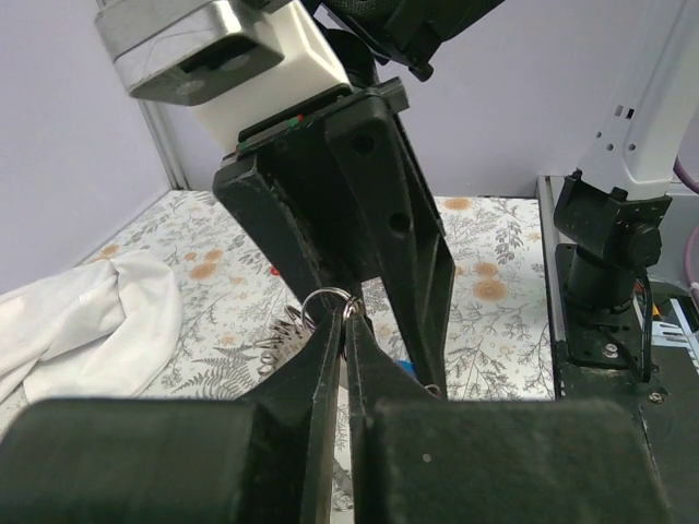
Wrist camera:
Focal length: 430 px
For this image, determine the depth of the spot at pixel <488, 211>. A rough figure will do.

In this image, the depth of the spot at pixel <488, 211> is roughly 66 cm.

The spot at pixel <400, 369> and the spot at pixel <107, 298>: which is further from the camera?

Of the spot at pixel <400, 369> and the spot at pixel <107, 298>, the more distant from the viewpoint is the spot at pixel <107, 298>.

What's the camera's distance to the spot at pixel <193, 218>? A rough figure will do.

Relative to the camera, the spot at pixel <193, 218> sits at a depth of 77 cm.

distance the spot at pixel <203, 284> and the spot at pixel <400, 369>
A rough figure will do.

In the real scene, the spot at pixel <203, 284> and the spot at pixel <400, 369> are separated by 55 cm, point to point.

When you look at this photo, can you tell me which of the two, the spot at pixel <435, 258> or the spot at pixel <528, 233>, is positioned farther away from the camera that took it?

Of the spot at pixel <435, 258> and the spot at pixel <528, 233>, the more remote from the camera is the spot at pixel <528, 233>.

